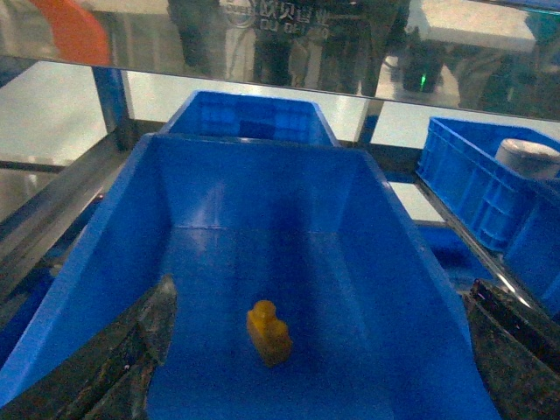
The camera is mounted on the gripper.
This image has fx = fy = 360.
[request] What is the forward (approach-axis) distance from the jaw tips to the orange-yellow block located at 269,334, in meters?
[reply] 0.221 m along the approach axis.
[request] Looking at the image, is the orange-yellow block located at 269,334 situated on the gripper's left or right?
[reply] Pretty sure it's left.
